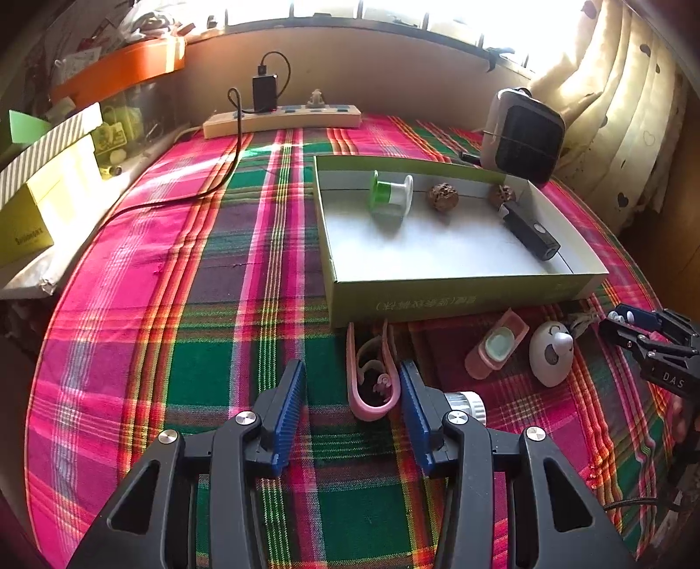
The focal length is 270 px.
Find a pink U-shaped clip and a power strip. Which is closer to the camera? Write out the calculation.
Pink U-shaped clip: pixel (365, 412), depth: about 10.4 cm
Power strip: pixel (292, 115), depth: about 34.1 cm
Compare the depths: 10.4 < 34.1
Closer to the camera: pink U-shaped clip
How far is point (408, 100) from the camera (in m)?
0.465
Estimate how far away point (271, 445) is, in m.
0.070
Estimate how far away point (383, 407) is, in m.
0.104
